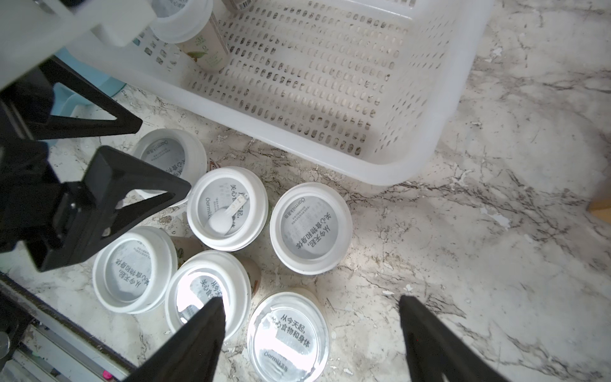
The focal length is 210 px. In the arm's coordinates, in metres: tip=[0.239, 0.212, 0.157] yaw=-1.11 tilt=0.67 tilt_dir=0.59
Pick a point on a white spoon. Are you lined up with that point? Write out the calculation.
White spoon: pixel (228, 215)
Spot straight below the gripper: (317, 279)
Offset right in the image ≈ -0.079 m
Offset up in the image ≈ 0.047 m
Image right, in the arm's axes = (cos(yaw), sin(yaw)) = (cos(-1.11), sin(-1.11)) = (0.445, -0.896)
Image up, in the arm's axes = (-sin(yaw), cos(yaw)) = (0.896, 0.445)
Move = offset right · image right + offset up · image up = -0.079 · (0.445, -0.896) + 0.047 · (0.896, 0.445) = (0.007, 0.092) m
Target = tip + move = (0.239, 0.212) + (0.007, 0.092) = (0.246, 0.304) m
Length of the move = √(0.007² + 0.092²) = 0.092 m
Lined up (within 0.02 m)? 0.092 ≥ 0.02, so no
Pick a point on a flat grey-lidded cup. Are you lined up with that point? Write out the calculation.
Flat grey-lidded cup: pixel (288, 334)
Spot straight below the gripper: (317, 279)
Offset right in the image ≈ -0.025 m
Offset up in the image ≈ -0.044 m
Image right, in the arm's axes = (cos(yaw), sin(yaw)) = (cos(-1.11), sin(-1.11)) = (0.445, -0.896)
Image up, in the arm's axes = (-sin(yaw), cos(yaw)) = (0.896, 0.445)
Move = offset right · image right + offset up · image up = -0.025 · (0.445, -0.896) + (-0.044) · (0.896, 0.445) = (-0.051, 0.003) m
Target = tip + move = (0.239, 0.212) + (-0.051, 0.003) = (0.188, 0.215) m
Length of the move = √((-0.051)² + 0.003²) = 0.051 m
Lined up (within 0.02 m)? 0.051 ≥ 0.02, so no
